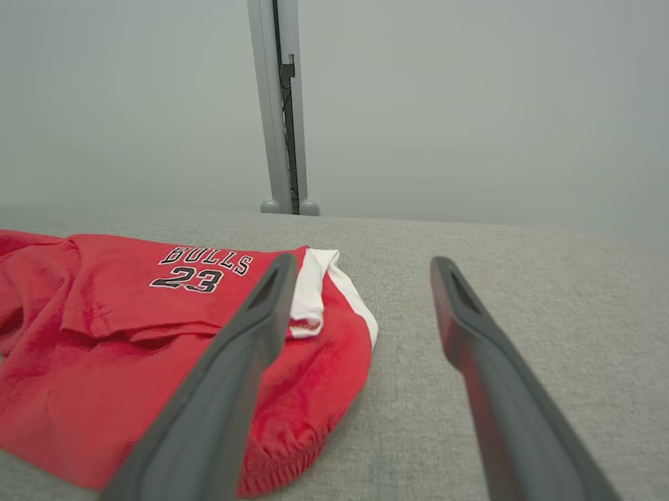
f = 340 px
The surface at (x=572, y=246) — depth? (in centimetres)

31.2 centimetres

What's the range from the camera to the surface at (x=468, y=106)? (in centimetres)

55.1 centimetres

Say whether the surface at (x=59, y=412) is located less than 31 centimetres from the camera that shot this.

Yes

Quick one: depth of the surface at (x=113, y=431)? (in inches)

5.2 inches

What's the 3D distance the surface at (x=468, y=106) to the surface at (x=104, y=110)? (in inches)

24.8 inches

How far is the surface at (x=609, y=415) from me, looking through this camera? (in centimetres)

16.5 centimetres

